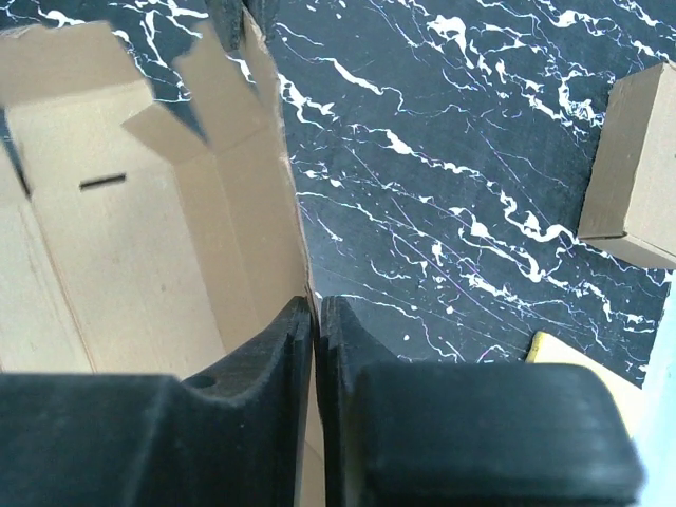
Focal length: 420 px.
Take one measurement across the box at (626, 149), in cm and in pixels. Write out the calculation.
True span ≈ 18.9 cm
Opposite edges: (626, 77), (626, 261)
Span in pixels = 261 - 77 = 184 px
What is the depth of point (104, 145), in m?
0.276
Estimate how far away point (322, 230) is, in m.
0.343
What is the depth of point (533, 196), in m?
0.406
